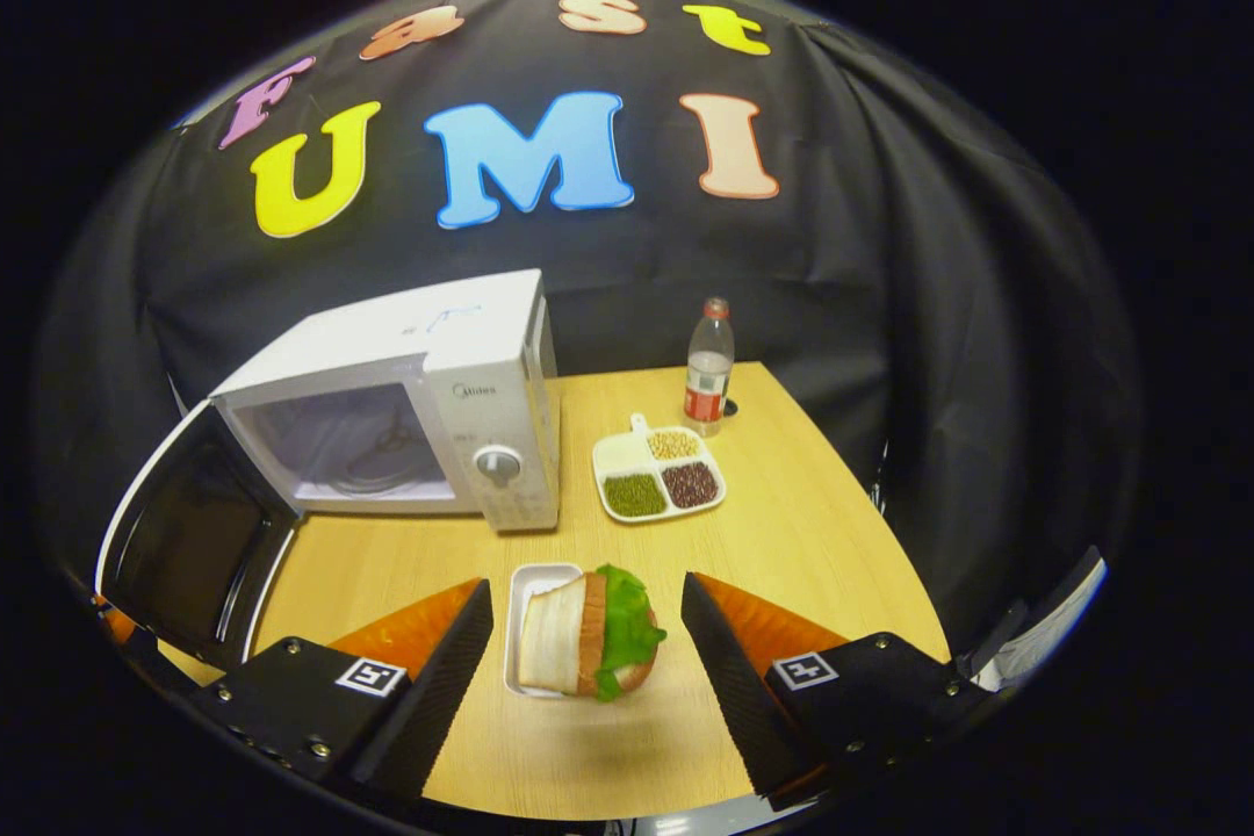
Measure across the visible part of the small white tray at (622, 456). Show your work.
True size ≈ 15.9 cm
Edges: (594, 476), (711, 454)
Size in pixels = √((711 - 594)² + (476 - 454)²) = 119 px
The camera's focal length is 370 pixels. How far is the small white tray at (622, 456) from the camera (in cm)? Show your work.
Distance = focal length × true size / size in pixels = 370 × 15.9 / 119 = 49.4 cm
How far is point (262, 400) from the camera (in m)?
0.296
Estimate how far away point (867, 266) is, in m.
0.545
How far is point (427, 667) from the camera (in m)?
0.075
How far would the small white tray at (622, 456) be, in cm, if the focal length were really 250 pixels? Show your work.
Distance = focal length × true size / size in pixels = 250 × 15.9 / 119 = 33.4 cm
